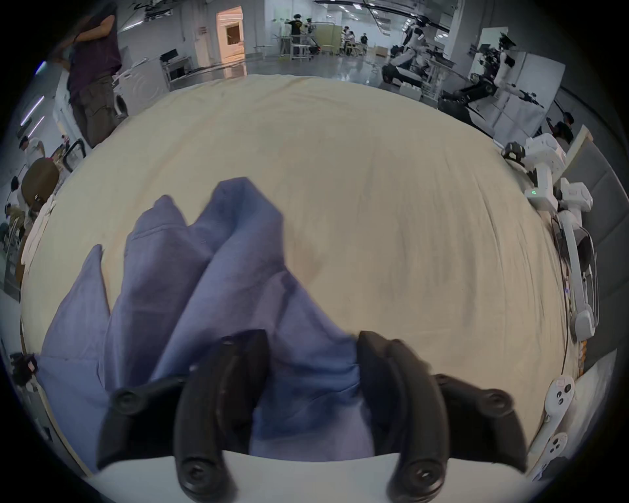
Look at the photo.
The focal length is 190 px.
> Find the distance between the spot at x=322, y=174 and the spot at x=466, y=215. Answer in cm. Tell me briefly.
15.2 cm or so.
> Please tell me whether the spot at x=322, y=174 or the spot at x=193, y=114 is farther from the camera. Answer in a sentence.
The spot at x=193, y=114 is the more distant one.
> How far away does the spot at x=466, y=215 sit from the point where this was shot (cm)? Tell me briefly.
Looks like 14.7 cm.
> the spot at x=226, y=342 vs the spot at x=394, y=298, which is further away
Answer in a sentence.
The spot at x=394, y=298 is further away.
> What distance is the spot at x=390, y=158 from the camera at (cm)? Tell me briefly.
17.4 cm or so.
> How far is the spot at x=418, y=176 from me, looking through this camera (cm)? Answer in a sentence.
The camera is 16.5 cm from the spot at x=418, y=176.
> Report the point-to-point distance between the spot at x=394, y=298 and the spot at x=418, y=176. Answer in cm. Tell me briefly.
13.4 cm
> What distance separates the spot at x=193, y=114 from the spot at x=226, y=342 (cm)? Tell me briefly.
Roughly 38.2 cm in a straight line.
